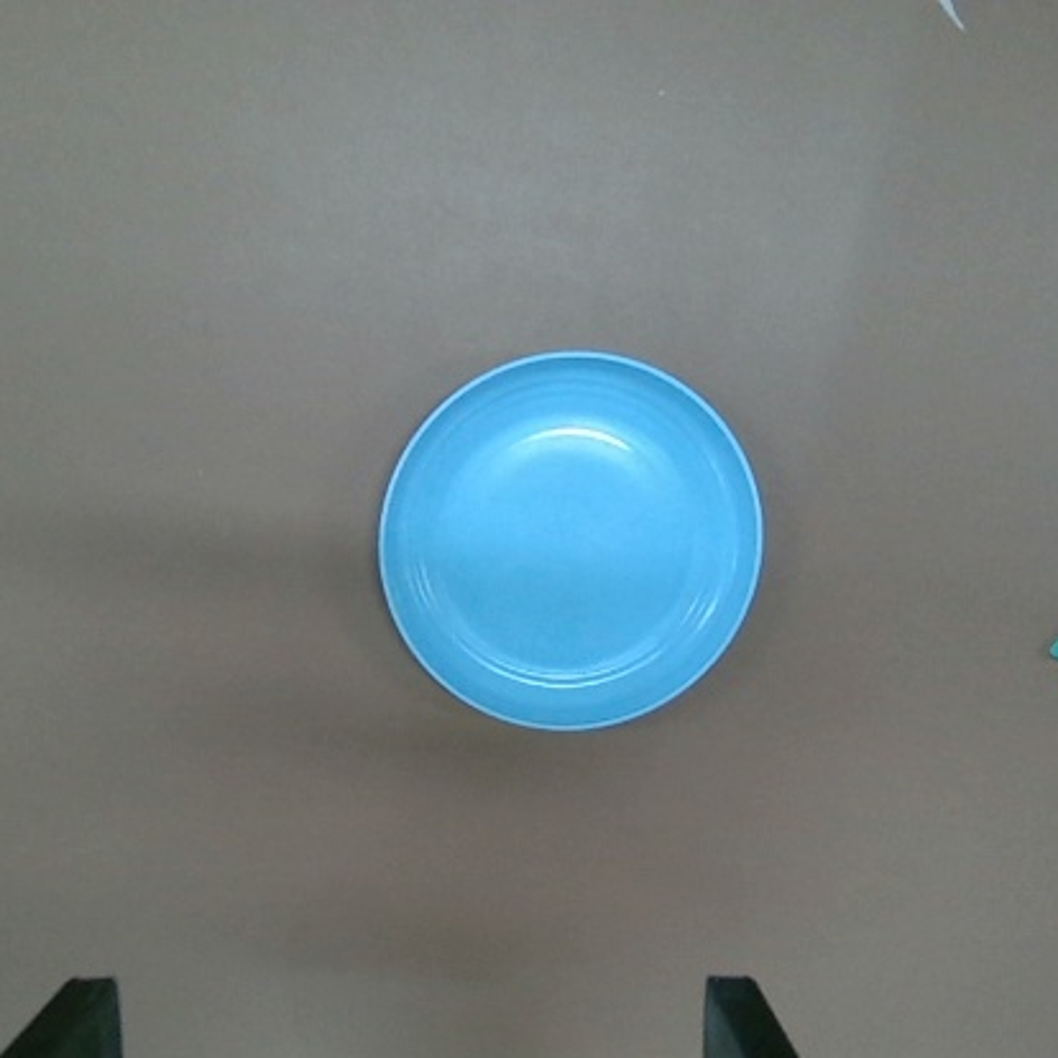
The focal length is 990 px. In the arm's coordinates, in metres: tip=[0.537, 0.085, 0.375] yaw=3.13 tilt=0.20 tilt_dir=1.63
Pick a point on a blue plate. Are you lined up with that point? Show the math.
Blue plate: pixel (568, 525)
Going straight down, the gripper lands at: (447, 539)
Offset right in the picture: about 0.065 m
Offset up in the picture: about 0.005 m
Picture right, in the arm's axes = (cos(yaw), sin(yaw)) = (cos(3.13), sin(3.13)) = (-1.000, 0.012)
Picture up, in the arm's axes = (-sin(yaw), cos(yaw)) = (-0.012, -1.000)
Move = offset right * picture right + offset up * picture up = 0.065 * (-1.000, 0.012) + 0.005 * (-0.012, -1.000) = (-0.065, -0.004) m
Target = tip + move = (0.537, 0.085) + (-0.065, -0.004) = (0.472, 0.081) m
Distance to move = sqrt((-0.065)^2 + (-0.004)^2) = 0.065 m
Lined up (within 0.02 m)? 0.065 >= 0.02, so no
